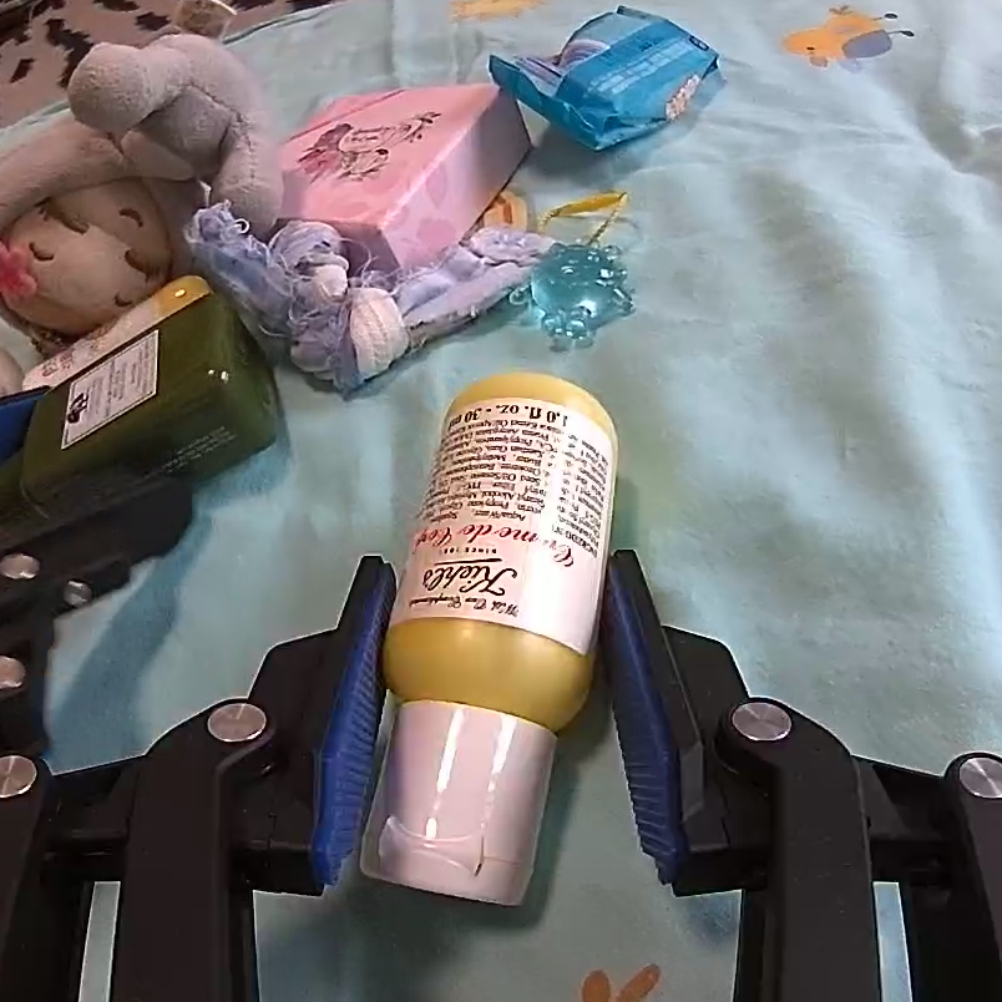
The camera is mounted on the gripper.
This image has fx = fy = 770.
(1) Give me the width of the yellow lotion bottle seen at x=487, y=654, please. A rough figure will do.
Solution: 3 centimeters
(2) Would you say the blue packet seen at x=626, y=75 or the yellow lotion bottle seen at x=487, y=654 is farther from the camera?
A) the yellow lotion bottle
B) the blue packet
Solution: B) the blue packet
